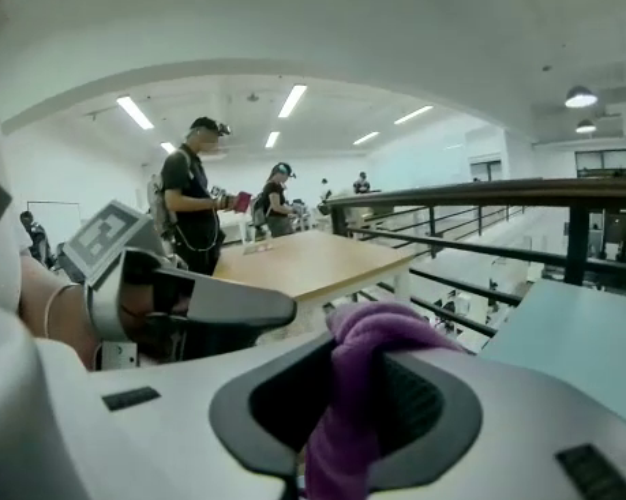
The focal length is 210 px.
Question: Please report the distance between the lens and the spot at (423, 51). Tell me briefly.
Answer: Maybe 1.52 m.

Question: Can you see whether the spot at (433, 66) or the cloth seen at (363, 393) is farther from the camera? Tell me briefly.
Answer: Farther: the spot at (433, 66)

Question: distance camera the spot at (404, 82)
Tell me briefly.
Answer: 1.66 m.

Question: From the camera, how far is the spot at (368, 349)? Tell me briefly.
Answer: I'd estimate 0.09 m.

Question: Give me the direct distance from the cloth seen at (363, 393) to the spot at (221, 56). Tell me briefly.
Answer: Close to 2.04 m.

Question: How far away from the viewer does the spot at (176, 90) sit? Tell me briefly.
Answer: I'd estimate 2.97 m.

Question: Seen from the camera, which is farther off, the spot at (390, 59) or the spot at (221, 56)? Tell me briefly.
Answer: The spot at (390, 59) is deeper.

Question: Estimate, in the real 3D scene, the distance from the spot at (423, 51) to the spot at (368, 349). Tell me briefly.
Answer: They're about 2.96 m apart.

